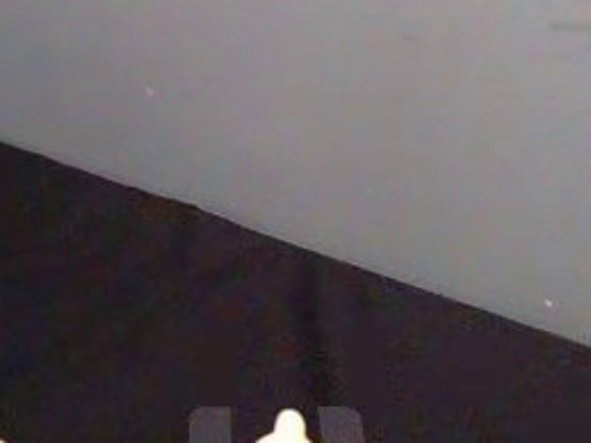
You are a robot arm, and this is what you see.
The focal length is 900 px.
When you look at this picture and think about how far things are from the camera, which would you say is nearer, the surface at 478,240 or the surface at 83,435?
surface at 83,435

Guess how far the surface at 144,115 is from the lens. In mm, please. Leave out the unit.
622

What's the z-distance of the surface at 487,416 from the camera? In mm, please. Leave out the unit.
418

